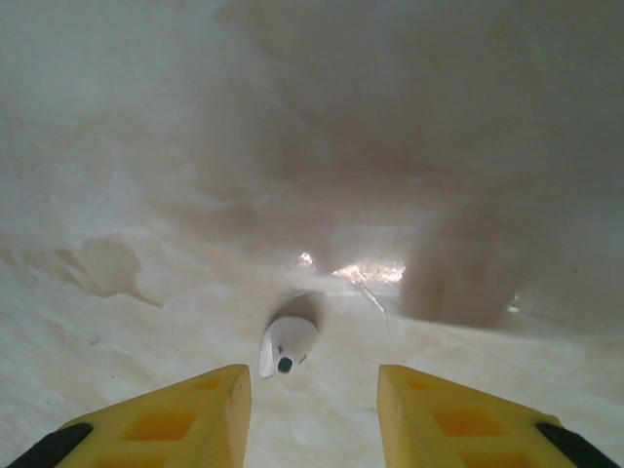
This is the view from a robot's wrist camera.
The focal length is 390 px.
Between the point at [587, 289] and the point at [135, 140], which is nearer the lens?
The point at [587, 289].
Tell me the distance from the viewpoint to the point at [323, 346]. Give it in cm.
11.9 cm.
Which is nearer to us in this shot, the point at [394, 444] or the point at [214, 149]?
The point at [394, 444].
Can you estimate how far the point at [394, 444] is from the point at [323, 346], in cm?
4.5 cm.
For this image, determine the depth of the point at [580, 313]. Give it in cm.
8.7 cm.
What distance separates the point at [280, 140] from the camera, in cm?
9.1 cm.
